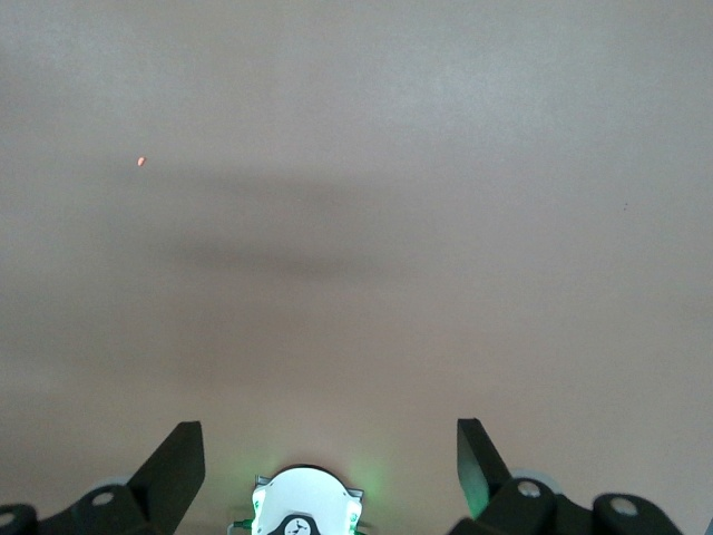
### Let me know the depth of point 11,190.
23.7 inches.

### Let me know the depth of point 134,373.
27.0 inches.

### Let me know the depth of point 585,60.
20.1 inches.

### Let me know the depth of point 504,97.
20.8 inches.

